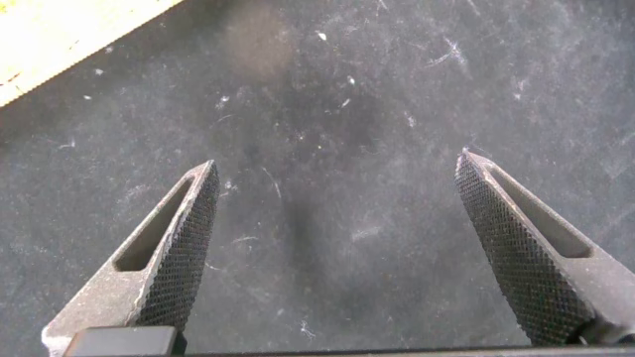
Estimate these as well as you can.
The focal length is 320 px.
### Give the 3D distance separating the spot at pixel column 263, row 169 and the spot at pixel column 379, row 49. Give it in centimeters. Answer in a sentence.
A string stretched from the spot at pixel column 263, row 169 to the spot at pixel column 379, row 49 would measure 11.5 cm.

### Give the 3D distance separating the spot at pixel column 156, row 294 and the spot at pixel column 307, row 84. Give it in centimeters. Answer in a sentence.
A string stretched from the spot at pixel column 156, row 294 to the spot at pixel column 307, row 84 would measure 16.9 cm.

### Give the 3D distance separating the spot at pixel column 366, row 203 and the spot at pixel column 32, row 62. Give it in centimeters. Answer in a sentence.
A string stretched from the spot at pixel column 366, row 203 to the spot at pixel column 32, row 62 would measure 21.3 cm.

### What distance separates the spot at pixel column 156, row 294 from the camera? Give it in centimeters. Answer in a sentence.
The z-distance from the camera to the spot at pixel column 156, row 294 is 7.5 cm.

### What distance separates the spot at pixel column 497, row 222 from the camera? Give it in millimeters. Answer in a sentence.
Along the camera's viewing axis, the spot at pixel column 497, row 222 is 96 mm out.

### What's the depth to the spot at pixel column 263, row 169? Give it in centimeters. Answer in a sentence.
In camera coordinates, the spot at pixel column 263, row 169 has a depth of 20.6 cm.

